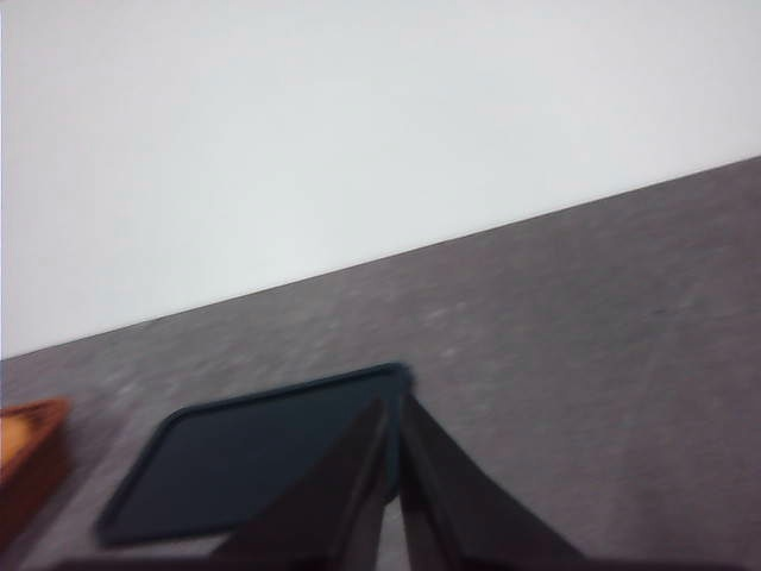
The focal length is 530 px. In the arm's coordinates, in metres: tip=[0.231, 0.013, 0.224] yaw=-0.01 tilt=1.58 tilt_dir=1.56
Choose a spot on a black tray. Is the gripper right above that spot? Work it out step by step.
Black tray: pixel (237, 458)
Spot straight below the gripper: below the picture
Offset right in the picture ≈ -0.206 m
Offset up in the picture ≈ 0.276 m
Picture right, in the arm's axes = (cos(yaw), sin(yaw)) = (cos(-0.01), sin(-0.01)) = (1.000, -0.010)
Picture up, in the arm's axes = (-sin(yaw), cos(yaw)) = (0.010, 1.000)
Move = offset right × picture right + offset up × picture up = -0.206 × (1.000, -0.010) + 0.276 × (0.010, 1.000) = (-0.203, 0.278) m
Goal = tip + move = (0.231, 0.013) + (-0.203, 0.278) = (0.028, 0.291) m
Distance to move = √((-0.203)² + 0.278²) = 0.344 m
Lined up (within 0.02 m)? 0.344 ≥ 0.02, so no
